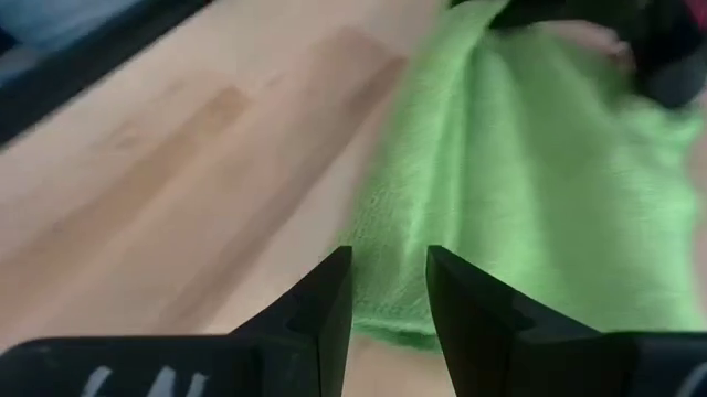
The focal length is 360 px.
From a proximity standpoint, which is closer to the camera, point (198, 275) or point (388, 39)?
point (198, 275)

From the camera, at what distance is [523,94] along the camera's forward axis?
186 millimetres

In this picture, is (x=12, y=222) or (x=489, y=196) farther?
(x=489, y=196)

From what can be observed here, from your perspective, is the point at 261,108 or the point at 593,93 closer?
the point at 261,108

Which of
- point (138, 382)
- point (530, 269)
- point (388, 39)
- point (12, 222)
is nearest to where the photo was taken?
point (138, 382)

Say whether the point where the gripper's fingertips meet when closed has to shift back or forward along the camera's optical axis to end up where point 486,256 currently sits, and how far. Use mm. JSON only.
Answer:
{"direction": "forward", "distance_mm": 29}

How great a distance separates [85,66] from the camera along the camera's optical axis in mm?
136

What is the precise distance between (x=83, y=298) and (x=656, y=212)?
0.747 feet

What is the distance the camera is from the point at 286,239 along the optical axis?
0.427ft

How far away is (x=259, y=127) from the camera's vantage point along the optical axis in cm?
14.5

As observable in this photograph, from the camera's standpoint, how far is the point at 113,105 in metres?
0.134

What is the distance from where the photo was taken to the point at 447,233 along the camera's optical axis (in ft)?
0.454

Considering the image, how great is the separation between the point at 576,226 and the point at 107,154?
0.189 meters

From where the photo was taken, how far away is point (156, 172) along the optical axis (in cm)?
12.8

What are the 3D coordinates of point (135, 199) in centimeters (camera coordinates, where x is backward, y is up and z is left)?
(-12.3, 0.0, 7.8)

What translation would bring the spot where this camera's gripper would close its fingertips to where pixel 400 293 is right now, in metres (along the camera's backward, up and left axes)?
(-0.011, -0.013, -0.002)

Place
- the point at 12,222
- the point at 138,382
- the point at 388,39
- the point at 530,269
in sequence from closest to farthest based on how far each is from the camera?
the point at 138,382 → the point at 12,222 → the point at 530,269 → the point at 388,39

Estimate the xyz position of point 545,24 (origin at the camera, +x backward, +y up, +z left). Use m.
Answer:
(-0.203, 0.100, -0.105)

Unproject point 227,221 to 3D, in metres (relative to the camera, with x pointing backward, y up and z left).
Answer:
(-0.128, -0.008, 0.048)

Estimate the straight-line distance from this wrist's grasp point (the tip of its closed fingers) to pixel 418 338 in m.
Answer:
0.036

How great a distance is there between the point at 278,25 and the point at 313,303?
145 millimetres

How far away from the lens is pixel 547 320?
6.2cm

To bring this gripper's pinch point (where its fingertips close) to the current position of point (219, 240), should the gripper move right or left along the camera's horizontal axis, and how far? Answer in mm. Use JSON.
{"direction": "left", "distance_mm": 60}

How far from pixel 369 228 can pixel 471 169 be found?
0.058 metres

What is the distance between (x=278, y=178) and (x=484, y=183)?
0.282ft

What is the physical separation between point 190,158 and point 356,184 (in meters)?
0.063

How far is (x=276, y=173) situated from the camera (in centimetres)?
13.9
